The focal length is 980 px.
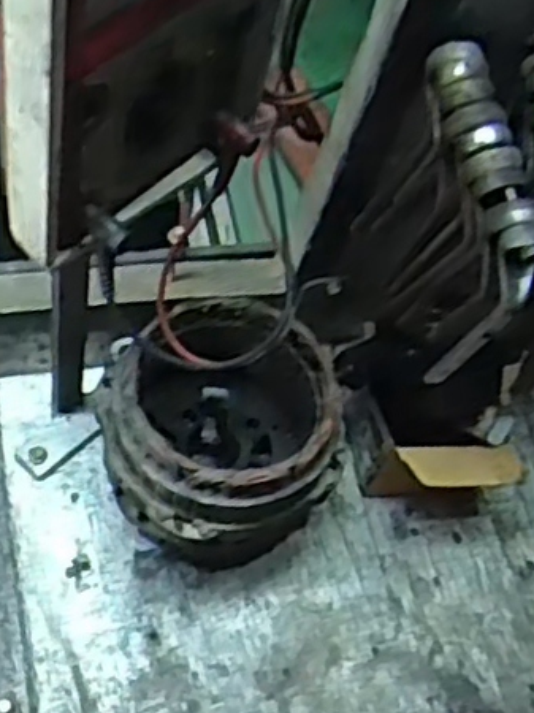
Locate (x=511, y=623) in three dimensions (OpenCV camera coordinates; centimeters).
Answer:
(15.2, 16.8, 61.7)

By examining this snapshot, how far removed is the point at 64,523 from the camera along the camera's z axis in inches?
23.33

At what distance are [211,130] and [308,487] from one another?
0.651 ft

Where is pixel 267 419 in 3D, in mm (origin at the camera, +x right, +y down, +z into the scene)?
(0, 39, 604)

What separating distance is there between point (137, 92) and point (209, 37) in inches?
1.53

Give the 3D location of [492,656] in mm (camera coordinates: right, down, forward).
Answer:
(139, 186, 605)

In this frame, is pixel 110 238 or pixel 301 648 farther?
pixel 301 648

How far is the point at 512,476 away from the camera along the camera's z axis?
1.937ft

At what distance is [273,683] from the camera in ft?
1.855

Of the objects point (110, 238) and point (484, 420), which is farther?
point (484, 420)

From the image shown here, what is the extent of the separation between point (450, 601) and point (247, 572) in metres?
0.130

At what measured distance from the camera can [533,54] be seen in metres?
0.487

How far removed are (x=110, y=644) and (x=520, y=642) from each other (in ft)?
0.839

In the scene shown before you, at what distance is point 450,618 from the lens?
61.4 cm

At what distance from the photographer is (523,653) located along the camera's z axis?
1.998ft

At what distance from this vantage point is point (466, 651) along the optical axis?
0.602 metres

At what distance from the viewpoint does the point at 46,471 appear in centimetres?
60.7

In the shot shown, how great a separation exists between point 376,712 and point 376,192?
299 mm

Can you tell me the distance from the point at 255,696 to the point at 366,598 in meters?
0.098

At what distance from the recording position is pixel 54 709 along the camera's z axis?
0.530m
